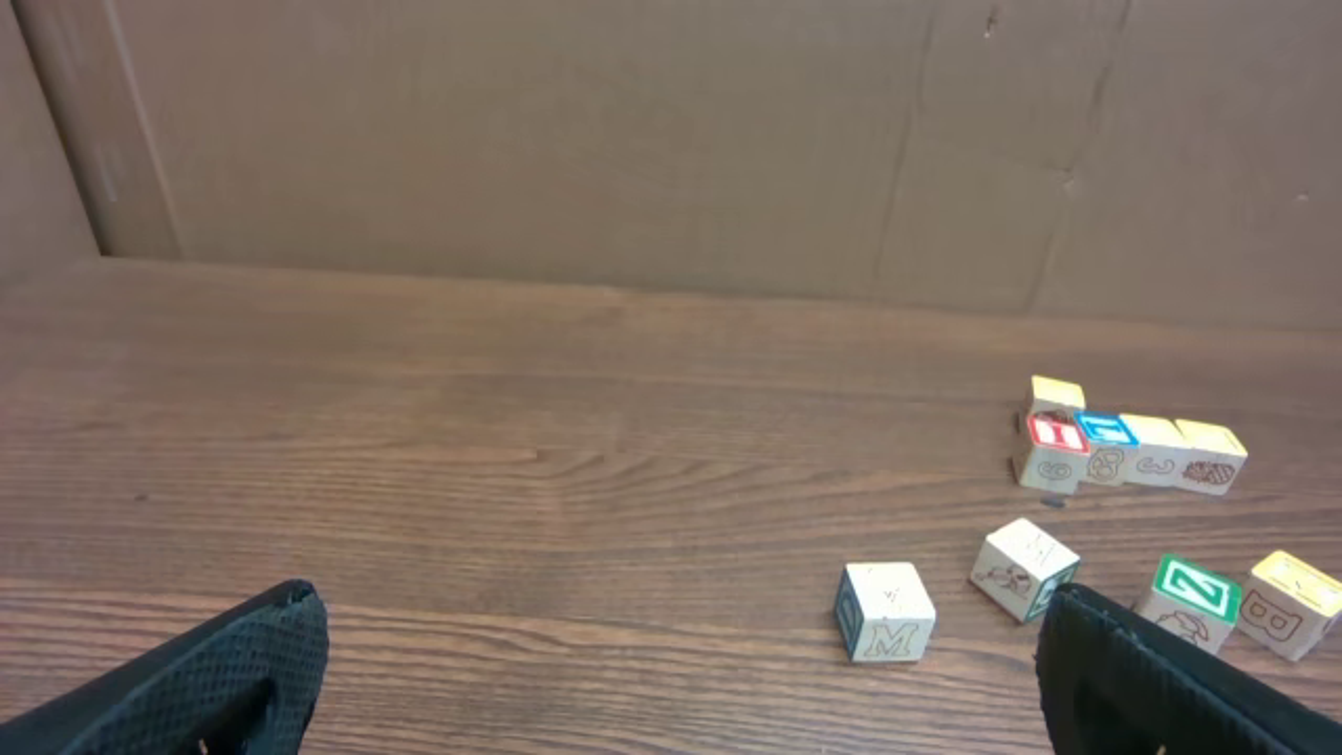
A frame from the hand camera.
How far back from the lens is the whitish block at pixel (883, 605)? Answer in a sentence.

The whitish block at pixel (883, 605) has a depth from the camera of 27.7 centimeters.

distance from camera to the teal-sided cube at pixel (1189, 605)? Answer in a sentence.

Judging by eye, the teal-sided cube at pixel (1189, 605) is 28.5 centimeters from the camera.

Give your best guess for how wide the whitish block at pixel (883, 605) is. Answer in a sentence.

The whitish block at pixel (883, 605) measures 4.2 centimeters across.

